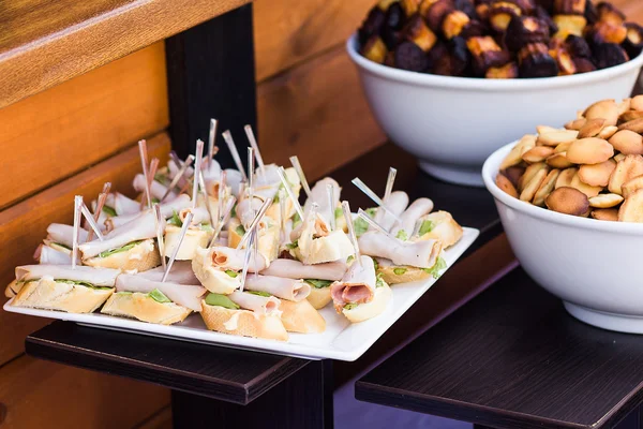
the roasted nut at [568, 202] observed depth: 44.5 inches.
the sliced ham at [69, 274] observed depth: 44.0 inches.
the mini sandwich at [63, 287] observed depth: 43.2 inches.
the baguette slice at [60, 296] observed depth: 43.3 inches.
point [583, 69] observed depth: 52.7 inches.
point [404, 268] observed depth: 45.4 inches.
